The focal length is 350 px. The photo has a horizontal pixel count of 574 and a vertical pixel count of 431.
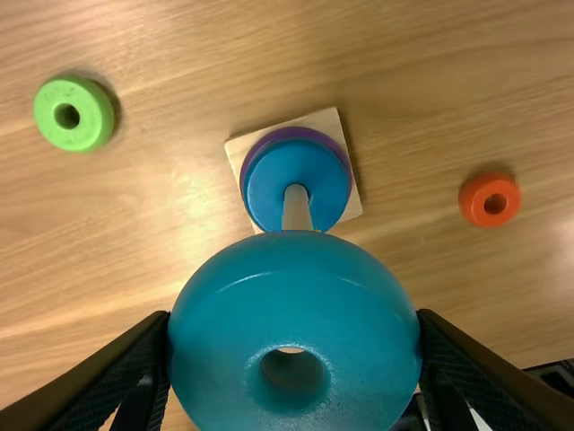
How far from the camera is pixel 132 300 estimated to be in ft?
1.023

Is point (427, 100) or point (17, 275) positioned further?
point (17, 275)

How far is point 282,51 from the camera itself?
0.246 metres

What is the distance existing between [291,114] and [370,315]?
20.9 centimetres

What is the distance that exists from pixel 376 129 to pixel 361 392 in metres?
0.218

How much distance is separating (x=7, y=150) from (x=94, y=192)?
2.73 inches

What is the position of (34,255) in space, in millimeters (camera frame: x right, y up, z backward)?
(-218, -35, -296)

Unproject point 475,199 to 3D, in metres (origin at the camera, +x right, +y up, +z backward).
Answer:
(0.141, 0.011, -0.265)

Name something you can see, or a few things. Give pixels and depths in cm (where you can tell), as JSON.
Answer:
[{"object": "purple ring", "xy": [291, 134]}, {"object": "light blue ring", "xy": [229, 314]}, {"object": "light green ring", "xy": [62, 135]}, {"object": "dark blue ring", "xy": [270, 184]}, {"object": "peg", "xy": [296, 209], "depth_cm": 17.6}]

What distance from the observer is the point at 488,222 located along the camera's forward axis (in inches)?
10.68

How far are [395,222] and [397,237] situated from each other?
0.047ft

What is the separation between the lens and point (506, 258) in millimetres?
303

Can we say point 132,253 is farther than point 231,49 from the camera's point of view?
Yes

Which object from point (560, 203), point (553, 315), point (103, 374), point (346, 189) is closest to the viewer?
point (103, 374)

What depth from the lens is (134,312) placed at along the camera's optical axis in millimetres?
316

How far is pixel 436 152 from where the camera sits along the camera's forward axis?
0.271 metres

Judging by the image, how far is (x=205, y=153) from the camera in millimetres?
269

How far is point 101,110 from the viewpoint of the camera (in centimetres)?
24.0
